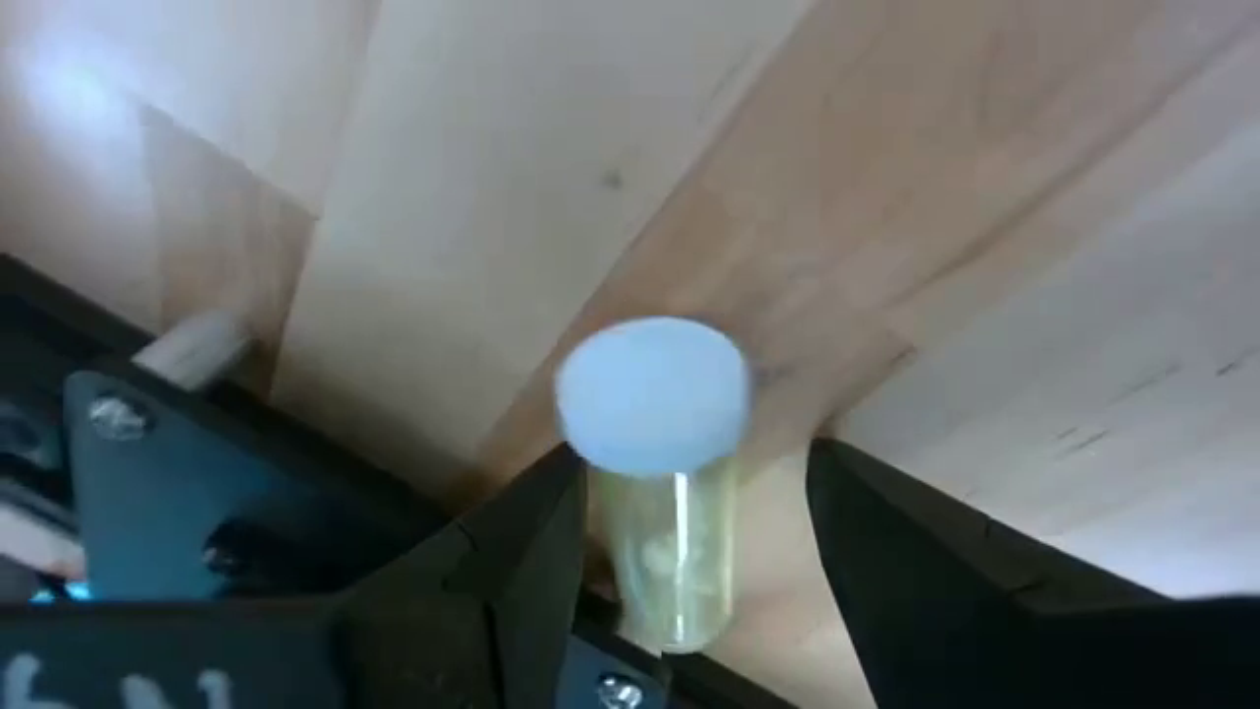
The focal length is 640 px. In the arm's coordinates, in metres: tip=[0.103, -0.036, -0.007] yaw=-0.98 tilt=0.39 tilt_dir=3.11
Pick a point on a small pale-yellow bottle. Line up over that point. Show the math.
Small pale-yellow bottle: pixel (654, 383)
Where the gripper would land: (698, 465)
Offset right in the picture ≈ -0.008 m
Offset up in the picture ≈ 0.017 m
Picture right, in the arm's axes = (cos(yaw), sin(yaw)) = (cos(-0.98), sin(-0.98)) = (0.557, -0.830)
Picture up, in the arm's axes = (-sin(yaw), cos(yaw)) = (0.830, 0.557)
Move = offset right · picture right + offset up · picture up = -0.008 · (0.557, -0.830) + 0.017 · (0.830, 0.557) = (0.010, 0.016) m
New position = tip + move = (0.103, -0.036) + (0.010, 0.016) = (0.113, -0.020) m
Distance to move = √(0.010² + 0.016²) = 0.019 m
Lined up before moving (within 0.02 m)? 0.019 < 0.02, so yes
